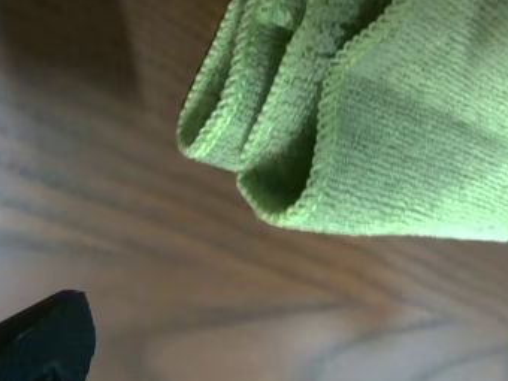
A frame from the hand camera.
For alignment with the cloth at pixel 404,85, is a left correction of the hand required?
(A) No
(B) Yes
A
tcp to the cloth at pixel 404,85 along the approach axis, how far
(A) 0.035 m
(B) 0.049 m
B
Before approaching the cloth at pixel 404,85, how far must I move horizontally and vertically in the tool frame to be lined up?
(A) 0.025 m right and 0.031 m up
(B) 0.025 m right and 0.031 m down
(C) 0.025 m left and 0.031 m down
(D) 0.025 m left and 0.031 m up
A
